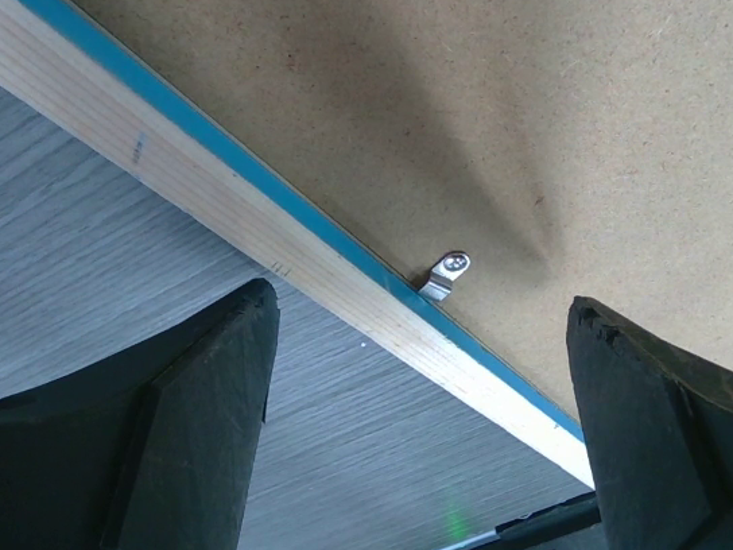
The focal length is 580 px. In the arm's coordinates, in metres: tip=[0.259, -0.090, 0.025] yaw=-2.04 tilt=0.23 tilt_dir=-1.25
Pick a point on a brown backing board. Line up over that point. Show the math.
Brown backing board: pixel (664, 103)
Spot straight below the gripper: (417, 268)
Offset right in the image ≈ 0.054 m
Offset up in the image ≈ 0.050 m
Image right, in the arm's axes = (cos(yaw), sin(yaw)) = (cos(-2.04), sin(-2.04)) = (-0.452, -0.892)
Image up, in the arm's axes = (-sin(yaw), cos(yaw)) = (0.892, -0.452)
Move = offset right × image right + offset up × image up = 0.054 × (-0.452, -0.892) + 0.050 × (0.892, -0.452) = (0.020, -0.071) m
Target = tip + move = (0.259, -0.090) + (0.020, -0.071) = (0.279, -0.161) m
Length of the move = √(0.020² + (-0.071)²) = 0.074 m
Lined up to begin with (within 0.02 m)? 0.074 ≥ 0.02, so no
